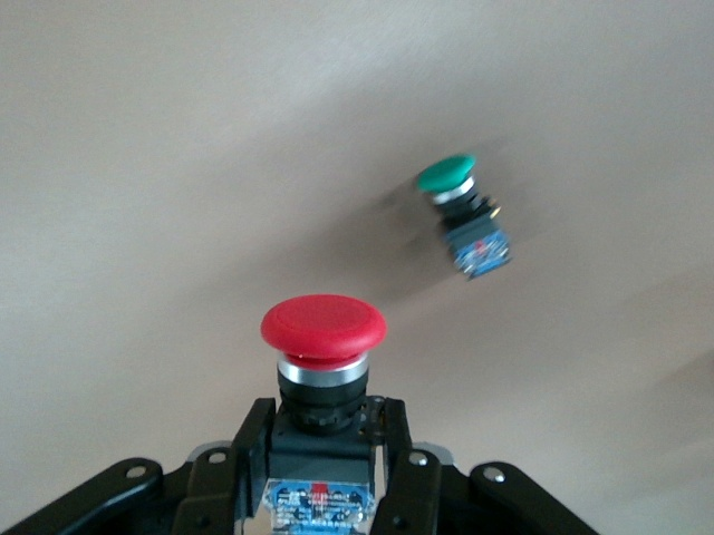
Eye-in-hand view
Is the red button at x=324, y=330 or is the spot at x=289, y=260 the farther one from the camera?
The spot at x=289, y=260.

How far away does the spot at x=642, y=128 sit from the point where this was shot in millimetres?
Roughly 285mm.

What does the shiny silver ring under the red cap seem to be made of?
Metal

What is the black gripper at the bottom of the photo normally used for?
Gripping and holding objects

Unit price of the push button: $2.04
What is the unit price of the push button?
The unit price of the push button is $2.04.

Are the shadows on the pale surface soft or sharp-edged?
The shadows on the pale surface are soft, with blurry edges.

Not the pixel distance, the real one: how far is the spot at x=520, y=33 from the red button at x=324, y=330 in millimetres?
Roughly 239mm.

